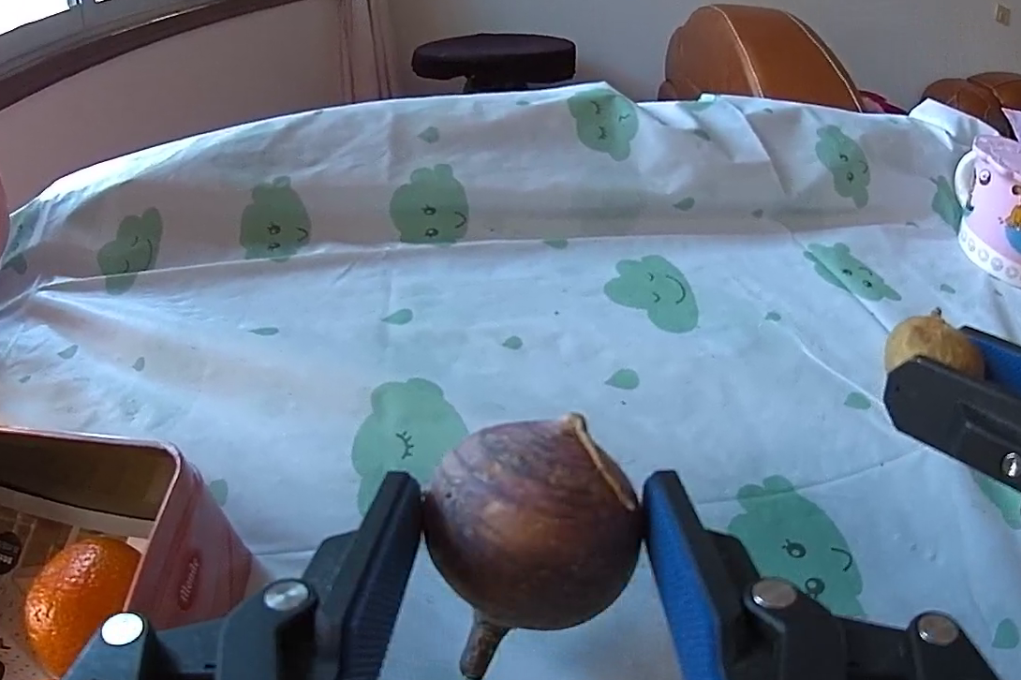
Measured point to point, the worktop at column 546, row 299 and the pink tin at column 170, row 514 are 7.5 inches apart.
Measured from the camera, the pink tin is 4.7 inches away.
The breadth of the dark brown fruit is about 1.7 inches.
